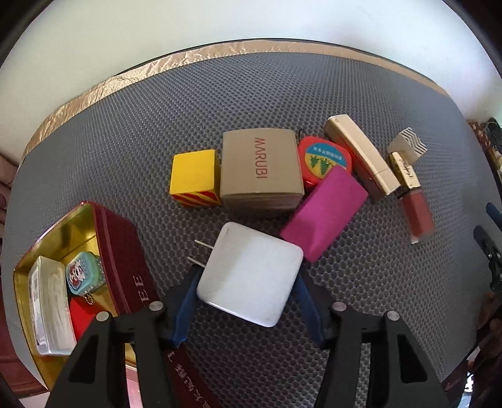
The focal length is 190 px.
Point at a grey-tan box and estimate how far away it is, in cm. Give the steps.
Position in the image: (262, 182)
Edges: (221, 172), (300, 172)
Apparent size = 300 - 221 = 79 px
Real size ≈ 4.3 cm
Distance from the camera = focal length · real size / apparent size = 190 · 4.3 / 79 = 10.3 cm
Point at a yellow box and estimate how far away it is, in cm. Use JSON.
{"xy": [194, 186], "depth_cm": 11.5}
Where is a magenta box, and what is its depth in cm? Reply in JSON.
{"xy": [325, 213], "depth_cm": 11.1}
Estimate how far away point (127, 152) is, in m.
0.162
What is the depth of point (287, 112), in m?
0.166
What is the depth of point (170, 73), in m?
0.200
